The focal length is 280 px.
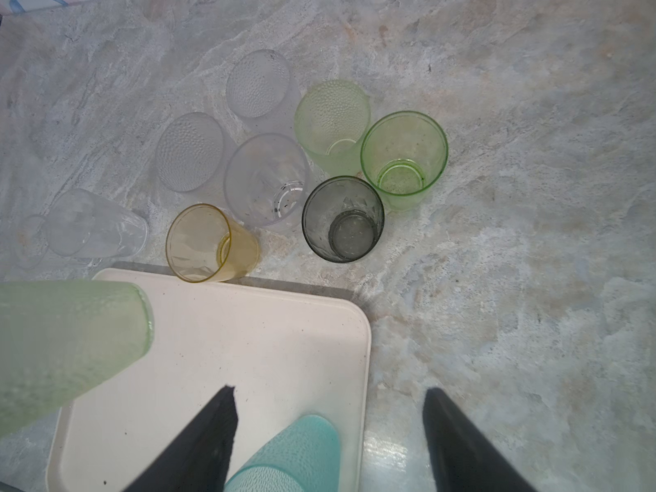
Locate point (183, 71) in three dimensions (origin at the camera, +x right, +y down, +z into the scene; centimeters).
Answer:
(-21.6, -24.6, 41.6)

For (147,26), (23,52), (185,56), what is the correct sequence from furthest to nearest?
(23,52)
(147,26)
(185,56)

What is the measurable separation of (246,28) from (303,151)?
0.28m

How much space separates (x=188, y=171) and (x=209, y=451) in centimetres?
24.7

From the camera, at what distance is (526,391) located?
25.7 cm

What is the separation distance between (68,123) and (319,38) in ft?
1.40

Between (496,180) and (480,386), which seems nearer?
(480,386)

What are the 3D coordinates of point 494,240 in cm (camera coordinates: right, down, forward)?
(17.2, -0.5, 28.3)

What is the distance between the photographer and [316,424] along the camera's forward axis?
0.27m

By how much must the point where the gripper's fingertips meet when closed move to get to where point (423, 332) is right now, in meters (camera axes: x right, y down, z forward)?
(0.099, 0.034, 0.191)

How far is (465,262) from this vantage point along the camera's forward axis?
286 millimetres

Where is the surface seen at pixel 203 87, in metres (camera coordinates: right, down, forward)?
(-0.180, -0.217, 0.403)

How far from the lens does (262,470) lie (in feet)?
0.61

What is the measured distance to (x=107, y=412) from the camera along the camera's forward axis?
35.2cm

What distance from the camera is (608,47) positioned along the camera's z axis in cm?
28.6

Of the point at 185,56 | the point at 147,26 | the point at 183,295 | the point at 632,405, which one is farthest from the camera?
the point at 147,26

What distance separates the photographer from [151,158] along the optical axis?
405 mm

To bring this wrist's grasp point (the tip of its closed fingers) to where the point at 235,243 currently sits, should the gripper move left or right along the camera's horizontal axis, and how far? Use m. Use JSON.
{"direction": "left", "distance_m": 0.091}

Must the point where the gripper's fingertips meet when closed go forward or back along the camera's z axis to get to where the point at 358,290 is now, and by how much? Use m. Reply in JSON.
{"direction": "forward", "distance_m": 0.213}

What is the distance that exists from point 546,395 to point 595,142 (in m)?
0.24

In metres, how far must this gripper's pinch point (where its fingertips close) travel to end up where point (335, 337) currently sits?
0.21

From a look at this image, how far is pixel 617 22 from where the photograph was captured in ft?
0.94

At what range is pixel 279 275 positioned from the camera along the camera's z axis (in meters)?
0.33

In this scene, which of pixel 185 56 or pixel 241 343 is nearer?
pixel 241 343

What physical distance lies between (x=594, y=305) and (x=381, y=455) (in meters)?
0.24

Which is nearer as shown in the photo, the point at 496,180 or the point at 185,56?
the point at 496,180

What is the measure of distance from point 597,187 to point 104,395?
1.981 feet
